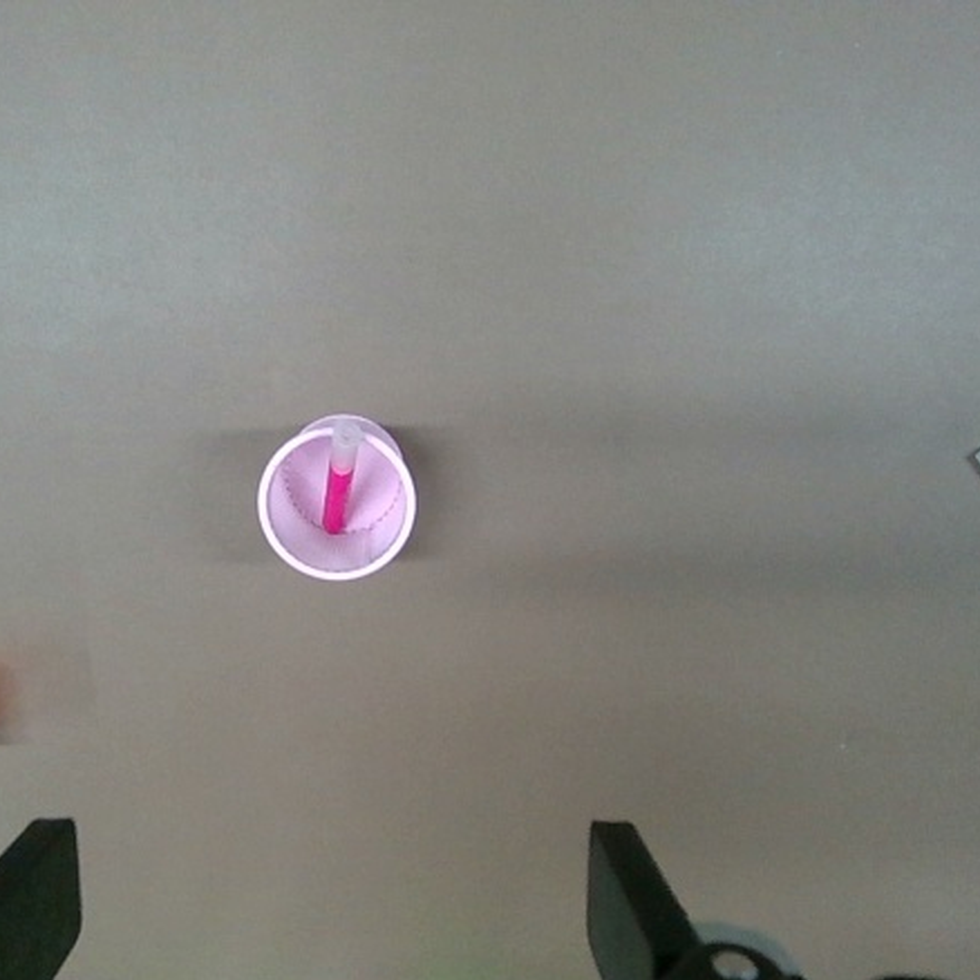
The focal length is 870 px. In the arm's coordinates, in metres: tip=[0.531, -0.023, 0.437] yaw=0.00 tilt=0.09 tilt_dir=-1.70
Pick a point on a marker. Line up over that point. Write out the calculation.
Marker: pixel (336, 495)
Spot straight below the gripper: (380, 532)
Error right in the picture ≈ -0.026 m
Error up in the picture ≈ 0.025 m
Picture right, in the arm's axes = (cos(yaw), sin(yaw)) = (cos(0.00), sin(0.00)) = (1.000, 0.000)
Picture up, in the arm's axes = (-sin(yaw), cos(yaw)) = (0.000, 1.000)
Move = error right × picture right + error up × picture up = -0.026 × (1.000, 0.000) + 0.025 × (0.000, 1.000) = (-0.026, 0.025) m
Goal = tip + move = (0.531, -0.023) + (-0.026, 0.025) = (0.505, 0.002) m
Distance to move = √((-0.026)² + 0.025²) = 0.036 m
Lined up before moving (within 0.02 m)? 0.036 ≥ 0.02, so no
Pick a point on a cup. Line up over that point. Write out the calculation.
Cup: pixel (388, 529)
Spot straight below the gripper: (380, 532)
Error right in the picture ≈ 0.005 m
Error up in the picture ≈ 0.003 m
Picture right, in the arm's axes = (cos(yaw), sin(yaw)) = (cos(0.00), sin(0.00)) = (1.000, 0.000)
Picture up, in the arm's axes = (-sin(yaw), cos(yaw)) = (0.000, 1.000)
Move = error right × picture right + error up × picture up = 0.005 × (1.000, 0.000) + 0.003 × (0.000, 1.000) = (0.005, 0.003) m
Goal = tip + move = (0.531, -0.023) + (0.005, 0.003) = (0.536, -0.020) m
Distance to move = √(0.005² + 0.003²) = 0.006 m
Lined up before moving (within 0.02 m)? 0.006 < 0.02, so yes
